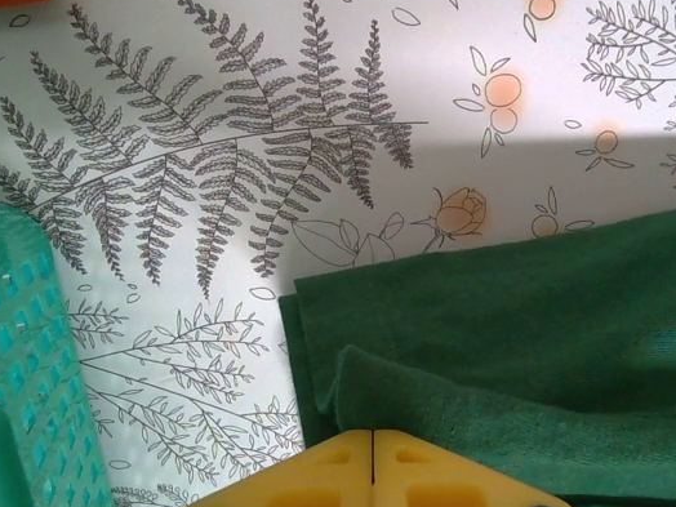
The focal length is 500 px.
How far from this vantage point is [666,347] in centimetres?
15.7

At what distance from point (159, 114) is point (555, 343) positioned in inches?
6.09

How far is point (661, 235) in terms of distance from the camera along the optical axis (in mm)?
173

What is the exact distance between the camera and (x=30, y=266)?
15.7cm

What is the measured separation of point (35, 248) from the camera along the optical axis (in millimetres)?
165

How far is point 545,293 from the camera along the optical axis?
0.172 m

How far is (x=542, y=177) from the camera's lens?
179 mm

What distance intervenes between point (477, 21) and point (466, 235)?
0.239ft

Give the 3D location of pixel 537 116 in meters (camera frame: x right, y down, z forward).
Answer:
(0.070, -0.048, 0.175)

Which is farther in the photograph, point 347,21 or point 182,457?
point 182,457

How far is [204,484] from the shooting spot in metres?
0.200

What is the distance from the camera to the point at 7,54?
0.168 metres

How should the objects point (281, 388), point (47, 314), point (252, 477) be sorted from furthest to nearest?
point (281, 388), point (47, 314), point (252, 477)

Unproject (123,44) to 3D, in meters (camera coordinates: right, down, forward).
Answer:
(-0.070, -0.068, 0.168)

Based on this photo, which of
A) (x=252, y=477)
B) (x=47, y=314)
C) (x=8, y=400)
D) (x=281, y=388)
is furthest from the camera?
(x=281, y=388)

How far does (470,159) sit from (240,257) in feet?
0.292

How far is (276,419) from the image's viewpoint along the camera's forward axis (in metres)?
0.195

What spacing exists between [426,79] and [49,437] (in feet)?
0.542

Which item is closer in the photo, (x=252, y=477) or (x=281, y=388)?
(x=252, y=477)

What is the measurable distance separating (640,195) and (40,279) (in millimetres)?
210

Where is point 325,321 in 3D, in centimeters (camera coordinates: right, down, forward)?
(-0.4, 2.4, 17.5)

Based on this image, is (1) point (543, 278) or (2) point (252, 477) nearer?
(2) point (252, 477)

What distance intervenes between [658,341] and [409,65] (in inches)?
4.87
